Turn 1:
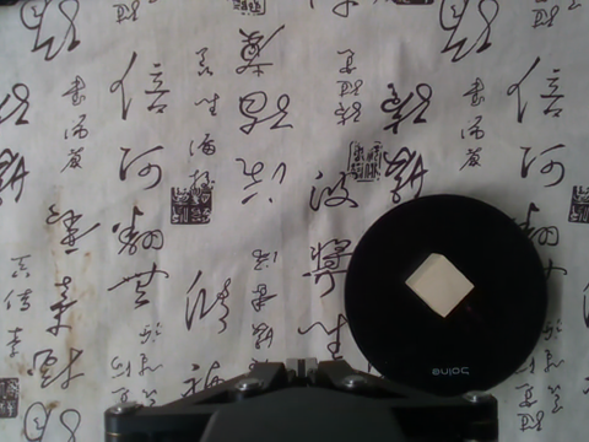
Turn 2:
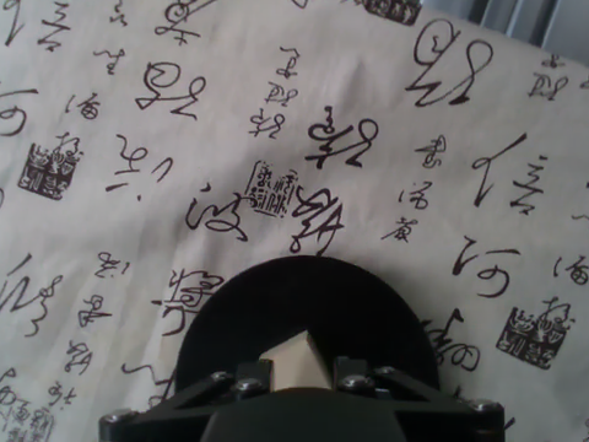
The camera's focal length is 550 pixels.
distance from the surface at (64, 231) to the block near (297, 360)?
~16.4cm
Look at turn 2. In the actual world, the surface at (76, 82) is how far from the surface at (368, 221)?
~19.6cm
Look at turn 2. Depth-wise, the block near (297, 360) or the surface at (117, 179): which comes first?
The block near (297, 360)
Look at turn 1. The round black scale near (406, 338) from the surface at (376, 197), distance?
~10.8cm
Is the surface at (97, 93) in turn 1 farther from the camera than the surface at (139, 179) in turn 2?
Yes
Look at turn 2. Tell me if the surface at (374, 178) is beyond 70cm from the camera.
No
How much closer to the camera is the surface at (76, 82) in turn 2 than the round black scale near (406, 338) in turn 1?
6.3cm
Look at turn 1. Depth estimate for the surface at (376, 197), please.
~42.6cm
